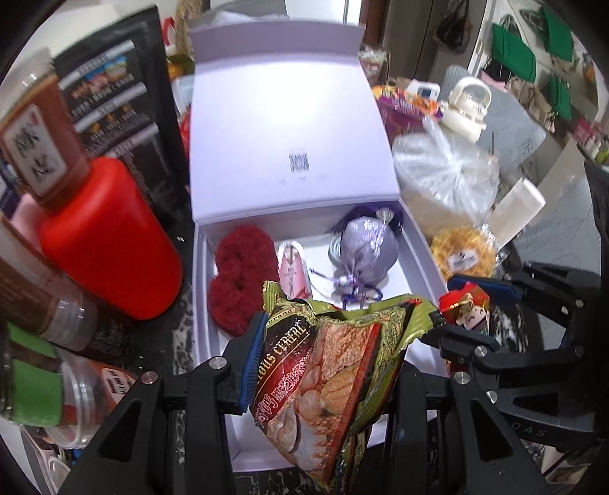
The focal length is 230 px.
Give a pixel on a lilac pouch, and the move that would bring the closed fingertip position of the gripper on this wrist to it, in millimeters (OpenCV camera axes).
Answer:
[365,251], offset (56, -41, 73)

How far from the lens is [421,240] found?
217 mm

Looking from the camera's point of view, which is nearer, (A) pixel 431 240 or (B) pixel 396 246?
(B) pixel 396 246

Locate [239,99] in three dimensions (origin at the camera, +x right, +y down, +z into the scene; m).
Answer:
(-0.070, -0.177, 0.210)

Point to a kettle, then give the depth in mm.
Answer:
(468, 106), 281 mm

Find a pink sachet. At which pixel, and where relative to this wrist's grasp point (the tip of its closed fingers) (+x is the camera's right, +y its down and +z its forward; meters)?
(292,270), offset (-0.010, -0.022, 0.112)

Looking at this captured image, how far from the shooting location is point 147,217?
16.5 cm

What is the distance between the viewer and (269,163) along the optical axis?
0.217 metres

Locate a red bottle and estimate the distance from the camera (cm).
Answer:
(103,236), 11.6 cm

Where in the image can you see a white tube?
[513, 209]

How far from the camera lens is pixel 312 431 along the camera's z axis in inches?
2.42

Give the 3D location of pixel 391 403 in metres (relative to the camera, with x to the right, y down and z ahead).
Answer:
(0.030, 0.049, 0.064)

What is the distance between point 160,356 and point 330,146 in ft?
0.933

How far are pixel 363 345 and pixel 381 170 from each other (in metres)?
0.220

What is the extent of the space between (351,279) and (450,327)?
120 millimetres

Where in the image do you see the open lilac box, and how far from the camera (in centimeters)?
(206, 266), 21.2 centimeters

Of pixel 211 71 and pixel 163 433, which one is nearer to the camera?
pixel 163 433

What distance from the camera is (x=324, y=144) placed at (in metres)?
0.225

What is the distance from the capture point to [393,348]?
6.3 centimetres

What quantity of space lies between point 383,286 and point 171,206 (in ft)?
0.882

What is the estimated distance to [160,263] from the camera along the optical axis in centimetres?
19.1

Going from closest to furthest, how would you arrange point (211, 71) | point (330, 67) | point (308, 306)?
point (308, 306), point (211, 71), point (330, 67)

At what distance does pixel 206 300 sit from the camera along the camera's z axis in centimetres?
18.7
